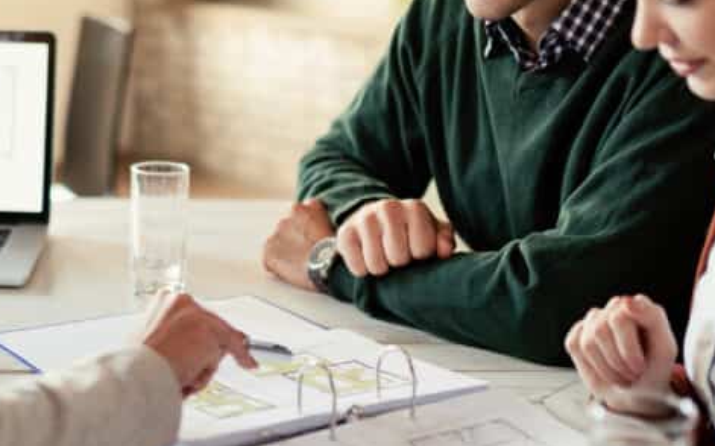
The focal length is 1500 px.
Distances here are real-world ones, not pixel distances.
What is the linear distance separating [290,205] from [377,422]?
0.74 meters

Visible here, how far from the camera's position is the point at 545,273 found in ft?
5.35

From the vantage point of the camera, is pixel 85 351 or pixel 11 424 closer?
pixel 11 424

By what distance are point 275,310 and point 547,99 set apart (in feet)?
1.47

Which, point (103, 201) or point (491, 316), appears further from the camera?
point (103, 201)

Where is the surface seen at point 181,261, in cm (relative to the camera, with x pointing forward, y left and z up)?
(182, 22, -5)

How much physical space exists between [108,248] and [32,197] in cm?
14

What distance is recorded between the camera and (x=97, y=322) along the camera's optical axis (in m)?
1.65

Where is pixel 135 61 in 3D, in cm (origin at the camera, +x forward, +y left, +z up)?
(628, 94, 69)

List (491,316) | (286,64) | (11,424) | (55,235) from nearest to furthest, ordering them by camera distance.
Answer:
(11,424), (491,316), (55,235), (286,64)

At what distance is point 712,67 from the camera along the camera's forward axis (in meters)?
1.31

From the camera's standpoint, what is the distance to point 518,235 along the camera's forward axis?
77.8 inches

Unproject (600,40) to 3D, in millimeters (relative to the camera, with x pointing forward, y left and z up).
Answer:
(1847, -291, 221)

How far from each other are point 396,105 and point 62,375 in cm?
113

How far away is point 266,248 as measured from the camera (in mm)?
1915

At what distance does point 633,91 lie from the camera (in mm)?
1770

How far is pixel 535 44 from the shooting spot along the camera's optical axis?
195 centimetres

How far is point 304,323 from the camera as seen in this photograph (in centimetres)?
169

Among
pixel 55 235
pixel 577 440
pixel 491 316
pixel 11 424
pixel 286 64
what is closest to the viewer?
pixel 11 424

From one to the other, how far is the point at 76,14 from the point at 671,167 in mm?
4681

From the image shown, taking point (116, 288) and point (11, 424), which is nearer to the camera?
point (11, 424)

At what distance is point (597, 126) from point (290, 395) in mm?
594

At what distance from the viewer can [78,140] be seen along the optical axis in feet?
11.6
